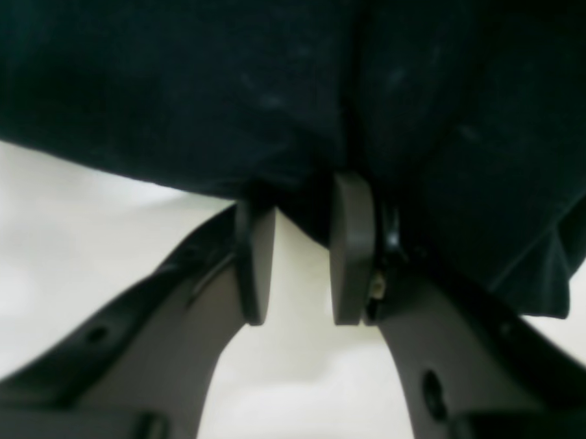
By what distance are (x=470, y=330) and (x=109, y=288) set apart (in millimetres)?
112

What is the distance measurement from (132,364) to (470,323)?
0.06 metres

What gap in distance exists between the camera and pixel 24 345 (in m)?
0.13

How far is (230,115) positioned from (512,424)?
0.10 meters

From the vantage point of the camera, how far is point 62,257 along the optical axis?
4.73 inches

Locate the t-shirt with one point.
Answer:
[149,77]

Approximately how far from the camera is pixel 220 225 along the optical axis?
0.295ft

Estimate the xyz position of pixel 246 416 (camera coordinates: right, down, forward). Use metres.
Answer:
(-0.018, 0.077, 0.139)

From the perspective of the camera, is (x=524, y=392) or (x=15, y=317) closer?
(x=524, y=392)

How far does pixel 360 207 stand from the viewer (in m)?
0.09

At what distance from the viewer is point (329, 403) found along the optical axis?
136 mm

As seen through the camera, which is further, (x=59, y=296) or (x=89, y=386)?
(x=59, y=296)

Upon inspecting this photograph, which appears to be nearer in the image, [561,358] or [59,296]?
[561,358]

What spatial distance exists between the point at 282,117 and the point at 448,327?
0.07 metres

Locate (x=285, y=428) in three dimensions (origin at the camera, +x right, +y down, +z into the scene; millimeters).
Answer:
(-3, 82, 139)

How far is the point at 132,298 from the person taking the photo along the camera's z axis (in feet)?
0.22

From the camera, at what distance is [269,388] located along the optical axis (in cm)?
13.6

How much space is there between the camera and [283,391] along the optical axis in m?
0.14
